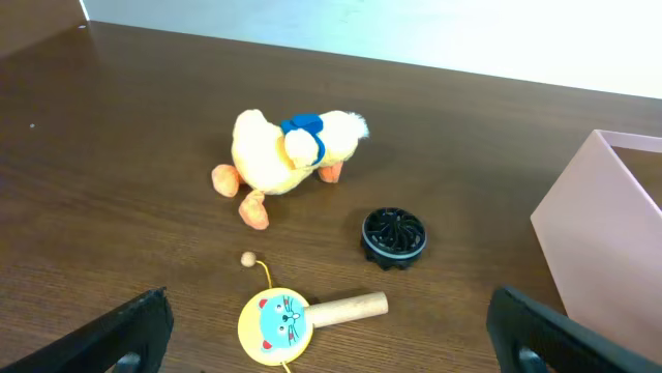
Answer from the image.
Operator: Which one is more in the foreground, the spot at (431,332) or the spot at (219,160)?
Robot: The spot at (431,332), I think.
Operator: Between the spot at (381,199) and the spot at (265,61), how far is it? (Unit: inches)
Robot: 13.3 inches
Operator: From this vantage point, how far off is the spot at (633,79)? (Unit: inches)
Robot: The camera is 21.2 inches from the spot at (633,79).
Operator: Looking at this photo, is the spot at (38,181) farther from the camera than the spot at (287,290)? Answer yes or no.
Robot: yes
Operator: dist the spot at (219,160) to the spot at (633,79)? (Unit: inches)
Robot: Straight line: 25.6 inches.
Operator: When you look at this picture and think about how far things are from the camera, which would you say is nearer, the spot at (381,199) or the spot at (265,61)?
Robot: The spot at (381,199) is closest.
